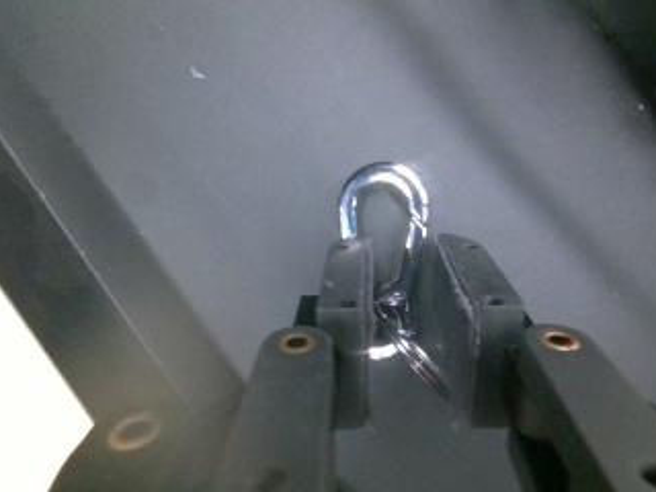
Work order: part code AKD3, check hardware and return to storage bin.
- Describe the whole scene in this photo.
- A black two-fingered gripper reaches down over a plain dark grey surface, with a shiny silver metal clip and a small ring between its fingers. A raised edge runs along the left side, and a bright white area shows in the lower left corner.
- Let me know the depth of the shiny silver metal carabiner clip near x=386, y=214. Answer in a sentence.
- Its depth is about 11.7 cm.
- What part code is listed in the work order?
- The part code listed is AKD3.
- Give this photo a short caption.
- Gripper closing around a metal clip
